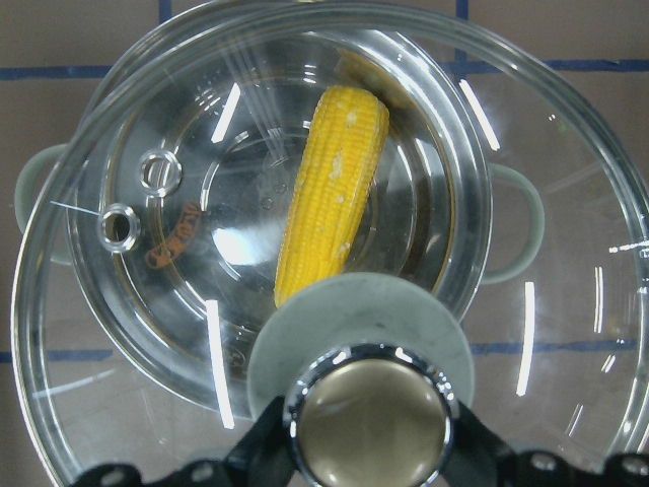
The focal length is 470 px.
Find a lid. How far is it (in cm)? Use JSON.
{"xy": [555, 327], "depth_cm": 40.9}
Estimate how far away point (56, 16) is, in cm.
37.9
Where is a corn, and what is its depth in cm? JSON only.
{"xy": [348, 132], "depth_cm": 29.6}
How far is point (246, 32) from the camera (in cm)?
16.4
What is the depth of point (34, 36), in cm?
38.1
